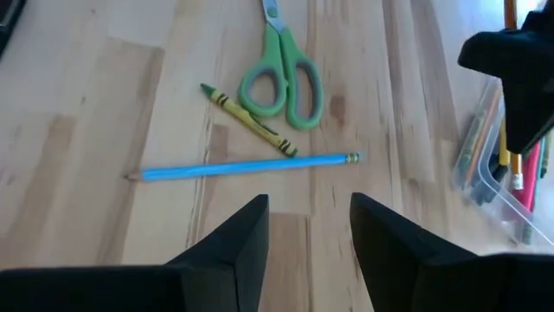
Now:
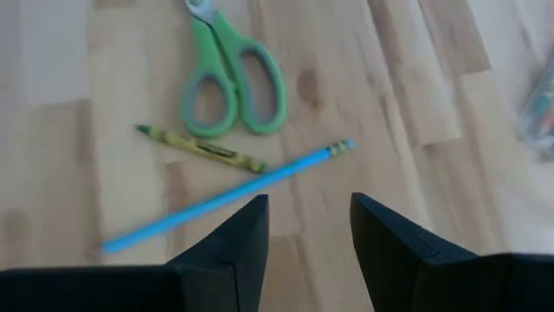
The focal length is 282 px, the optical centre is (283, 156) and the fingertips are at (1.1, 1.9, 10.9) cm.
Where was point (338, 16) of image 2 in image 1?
[368, 65]
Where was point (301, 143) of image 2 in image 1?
[325, 145]
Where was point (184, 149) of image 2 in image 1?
[236, 117]
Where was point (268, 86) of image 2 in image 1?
[310, 95]
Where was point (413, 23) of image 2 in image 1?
[415, 90]
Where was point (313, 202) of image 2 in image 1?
[325, 194]
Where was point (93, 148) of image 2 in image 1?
[155, 88]
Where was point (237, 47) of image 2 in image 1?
[296, 59]
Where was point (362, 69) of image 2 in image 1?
[377, 110]
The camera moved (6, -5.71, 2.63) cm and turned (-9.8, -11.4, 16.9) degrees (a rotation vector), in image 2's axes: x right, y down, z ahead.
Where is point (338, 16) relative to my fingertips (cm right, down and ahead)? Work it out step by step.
Same point in image 1: (368, 65)
Lens distortion: small
With the camera's turn undone = (368, 65) rotated by (9.8, 11.4, -16.9) degrees = (399, -36)
Disparity in x = 399 - 338 = 61 px
Pixels from centre = 399 - 283 = 116 px
Depth = (focal length · move right - pixels from centre · move ahead) / disparity = (282 · 6 - 116 · 2.63) / 61 = (1692 - 305.08) / 61 = 1386.92 / 61 = 22.7 cm
Right of the camera = (x - centre x) · depth / focal length = (338 - 283) · 22.7 / 282 = 4.4 cm
Down from the camera = (y - centre y) · depth / focal length = (16 - 156) · 22.7 / 282 = -11.3 cm
From the fingertips = (right, down, depth) - fingertips = (4.4, -11.3, 22.7) - (1.1, 1.9, 10.9) = (3.3, -13.2, 11.8) cm
Would the fingertips close on that exact spot? no
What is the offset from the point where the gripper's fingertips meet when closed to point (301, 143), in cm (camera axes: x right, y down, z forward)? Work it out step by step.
Same point in image 1: (325, 145)
Lens distortion: small
With the camera's turn undone = (325, 145) rotated by (9.8, 11.4, -16.9) degrees = (373, 73)
Disparity in x = 373 - 301 = 72 px
Pixels from centre = 373 - 283 = 90 px
Depth = (focal length · move right - pixels from centre · move ahead) / disparity = (282 · 6 - 90 · 2.63) / 72 = (1692 - 236.7) / 72 = 1455.3 / 72 = 20.2 cm
Right of the camera = (x - centre x) · depth / focal length = (301 - 283) · 20.2 / 282 = 1.3 cm
Down from the camera = (y - centre y) · depth / focal length = (143 - 156) · 20.2 / 282 = -0.9 cm
From the fingertips = (right, down, depth) - fingertips = (1.3, -0.9, 20.2) - (1.1, 1.9, 10.9) = (0.2, -2.8, 9.3) cm
Would the fingertips close on that exact spot? no
